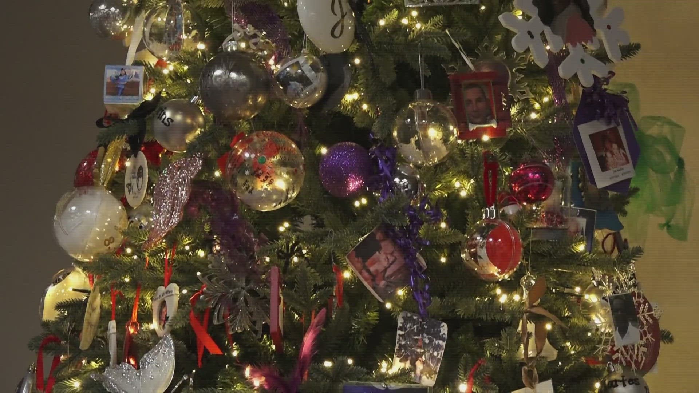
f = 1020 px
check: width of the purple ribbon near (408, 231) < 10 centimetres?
yep

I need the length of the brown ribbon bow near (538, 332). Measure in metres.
approximately 0.114 metres

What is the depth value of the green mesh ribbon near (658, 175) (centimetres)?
approximately 132.0 centimetres

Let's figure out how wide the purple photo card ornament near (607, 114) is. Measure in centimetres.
approximately 7.0 centimetres

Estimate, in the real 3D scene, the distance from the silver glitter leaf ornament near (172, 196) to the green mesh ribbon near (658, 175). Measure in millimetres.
approximately 636 millimetres

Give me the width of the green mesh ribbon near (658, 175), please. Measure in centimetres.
approximately 7.3 centimetres

